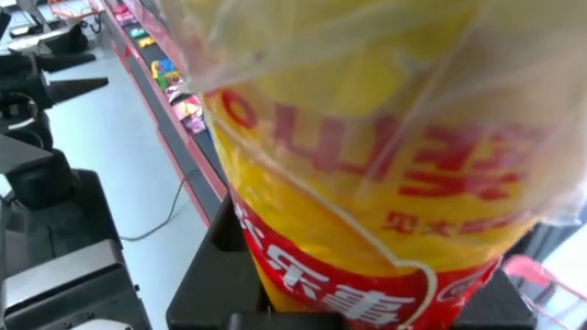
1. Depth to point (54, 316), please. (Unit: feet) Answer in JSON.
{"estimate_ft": 1.5}
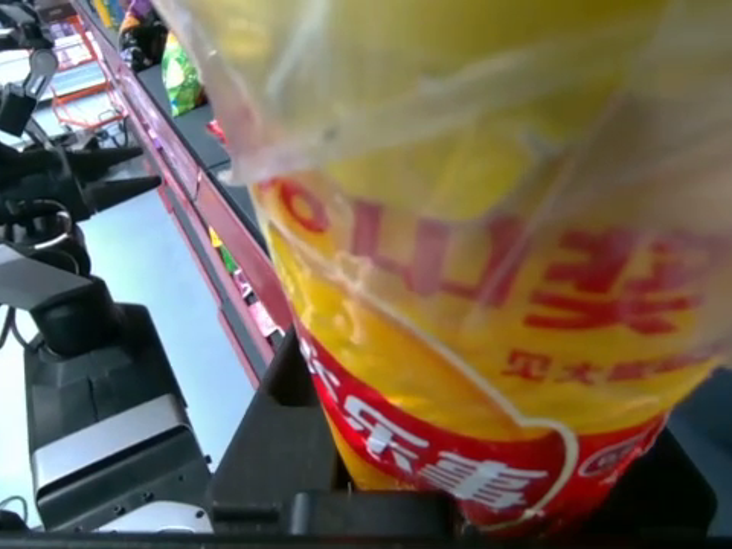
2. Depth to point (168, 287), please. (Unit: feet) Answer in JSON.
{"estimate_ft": 6.6}
